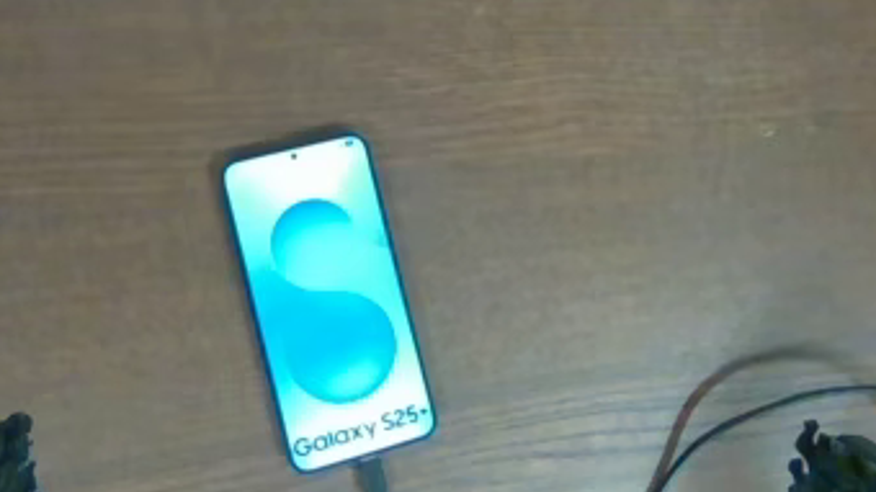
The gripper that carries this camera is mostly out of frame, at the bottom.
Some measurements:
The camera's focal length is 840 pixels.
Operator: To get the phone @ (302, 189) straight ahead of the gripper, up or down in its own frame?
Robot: down
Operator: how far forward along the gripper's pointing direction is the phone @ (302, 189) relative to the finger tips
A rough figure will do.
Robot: roughly 30 cm
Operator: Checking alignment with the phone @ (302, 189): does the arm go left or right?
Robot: left
